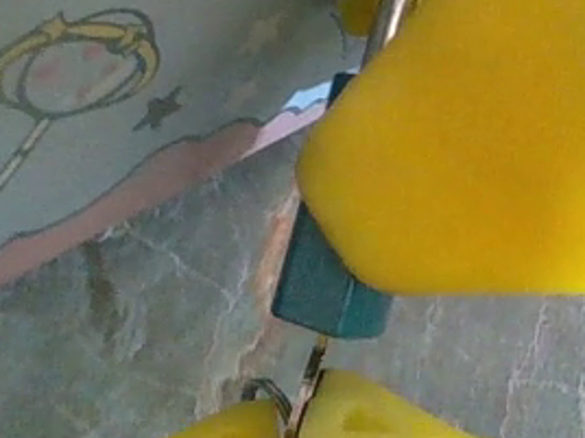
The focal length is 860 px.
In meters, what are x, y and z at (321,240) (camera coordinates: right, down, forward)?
(0.003, 0.002, 0.090)

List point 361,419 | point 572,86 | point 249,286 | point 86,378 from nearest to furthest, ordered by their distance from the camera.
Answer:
point 572,86, point 361,419, point 86,378, point 249,286

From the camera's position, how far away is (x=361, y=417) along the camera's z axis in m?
0.083

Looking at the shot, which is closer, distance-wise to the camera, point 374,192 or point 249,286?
point 374,192

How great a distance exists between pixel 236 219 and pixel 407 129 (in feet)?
0.298

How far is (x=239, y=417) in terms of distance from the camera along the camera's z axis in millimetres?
86

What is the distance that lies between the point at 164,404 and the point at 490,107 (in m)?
0.092

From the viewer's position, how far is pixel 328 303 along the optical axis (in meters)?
0.090

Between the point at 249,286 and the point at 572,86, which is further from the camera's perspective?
the point at 249,286

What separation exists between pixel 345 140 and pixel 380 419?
2.6cm

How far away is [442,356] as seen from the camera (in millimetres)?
178

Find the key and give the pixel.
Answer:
[306, 371]

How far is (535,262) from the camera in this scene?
68 millimetres

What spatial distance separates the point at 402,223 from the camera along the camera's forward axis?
0.253 feet

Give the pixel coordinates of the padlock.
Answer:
(324,280)

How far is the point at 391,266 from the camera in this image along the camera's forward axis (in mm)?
81

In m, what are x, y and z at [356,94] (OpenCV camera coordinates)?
(0.006, -0.011, 0.076)

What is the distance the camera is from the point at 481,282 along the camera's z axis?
0.240 feet

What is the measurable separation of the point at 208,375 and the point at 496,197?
89 mm
